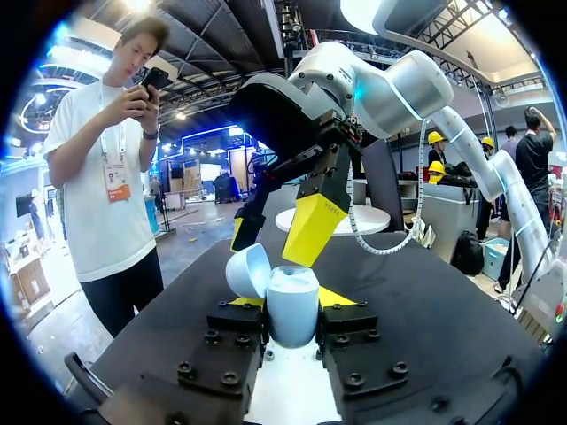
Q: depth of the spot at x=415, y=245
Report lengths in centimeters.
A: 47.7 cm
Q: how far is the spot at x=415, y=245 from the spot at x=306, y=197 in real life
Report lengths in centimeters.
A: 53.4 cm
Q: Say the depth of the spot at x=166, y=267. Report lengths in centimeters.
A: 173.5 cm
